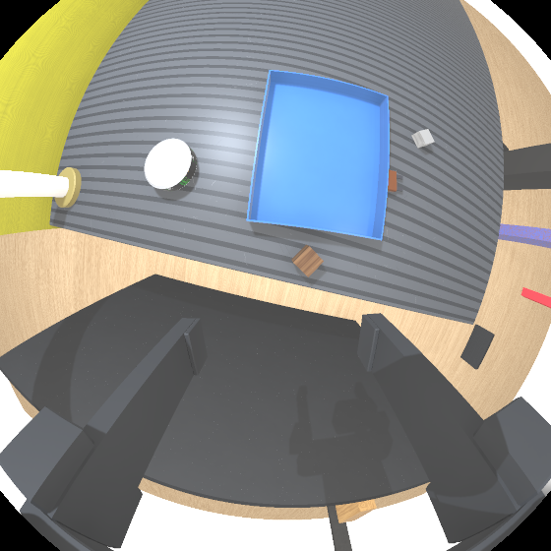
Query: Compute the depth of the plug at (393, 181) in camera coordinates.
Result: Around 11.9 inches.
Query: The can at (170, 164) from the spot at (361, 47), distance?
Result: About 18.1 inches.
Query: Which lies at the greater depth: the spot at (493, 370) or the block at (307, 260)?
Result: The spot at (493, 370) is further.
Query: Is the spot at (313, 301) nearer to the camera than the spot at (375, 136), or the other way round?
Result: The spot at (375, 136) sits closer.
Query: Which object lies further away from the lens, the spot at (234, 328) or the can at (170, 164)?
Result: I'd go with the spot at (234, 328).
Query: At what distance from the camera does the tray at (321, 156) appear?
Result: The tray at (321, 156) sits about 12.1 inches away.
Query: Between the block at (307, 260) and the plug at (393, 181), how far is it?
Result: It comes to 7.9 inches.
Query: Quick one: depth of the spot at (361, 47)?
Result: Close to 9.7 inches.
